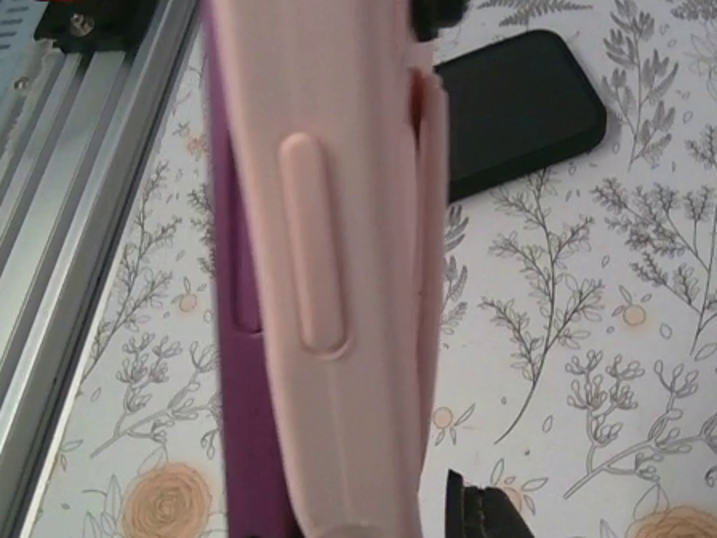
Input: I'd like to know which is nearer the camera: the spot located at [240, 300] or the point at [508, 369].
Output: spot located at [240, 300]
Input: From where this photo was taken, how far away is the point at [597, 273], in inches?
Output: 11.4
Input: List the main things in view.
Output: A pale pink plastic object, a purple object behind it, a flat black object, a metal rail and a surface with a floral pattern are in view.
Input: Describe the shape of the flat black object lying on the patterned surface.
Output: Rectangular with rounded corners
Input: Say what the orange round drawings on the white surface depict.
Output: Flowers
